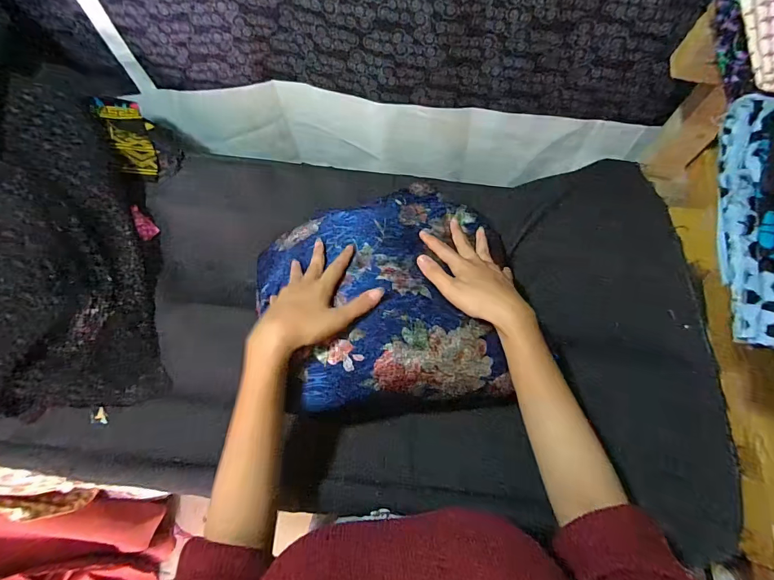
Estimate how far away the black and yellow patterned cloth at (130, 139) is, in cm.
60.1
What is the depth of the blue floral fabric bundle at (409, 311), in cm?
46.8
